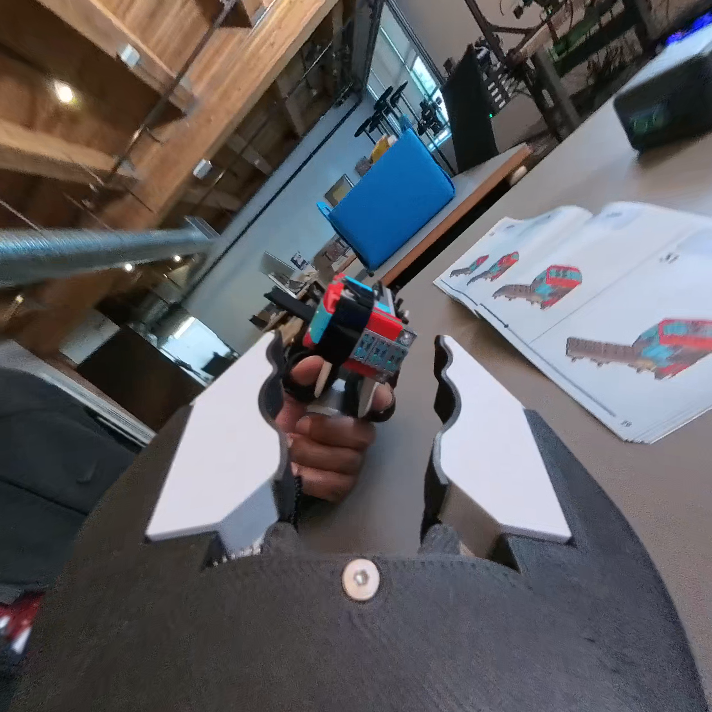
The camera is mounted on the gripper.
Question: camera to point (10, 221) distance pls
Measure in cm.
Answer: 341.7 cm

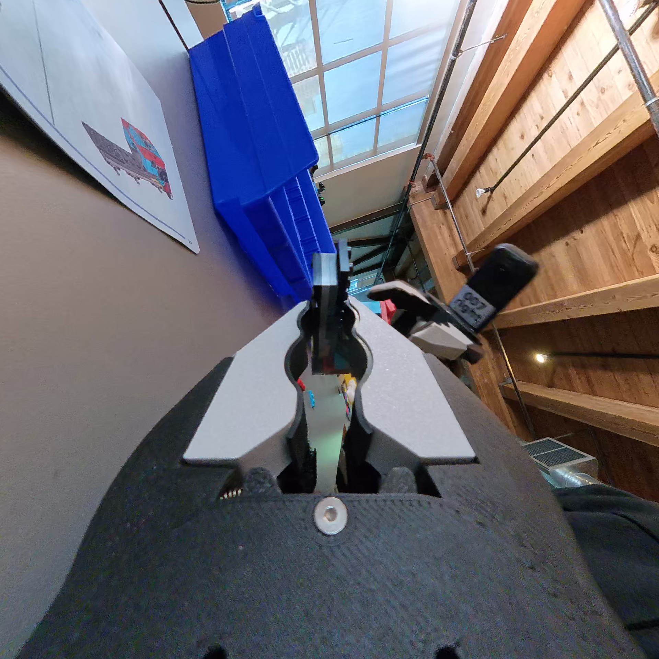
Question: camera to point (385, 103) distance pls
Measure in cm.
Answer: 344.0 cm

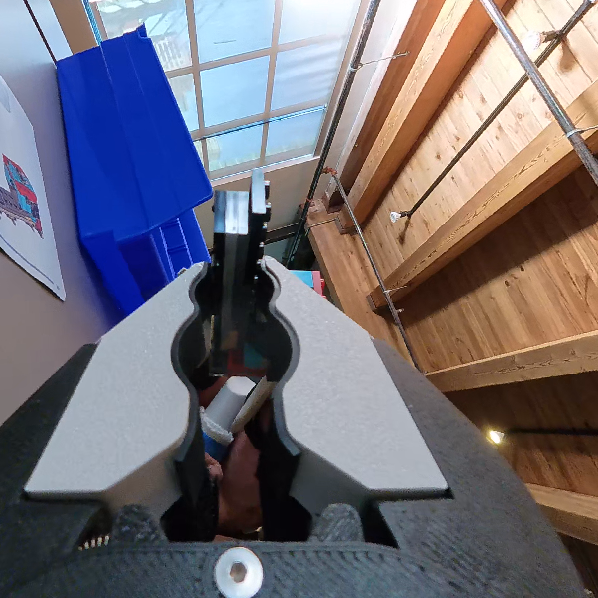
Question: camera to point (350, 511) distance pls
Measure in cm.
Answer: 6.1 cm

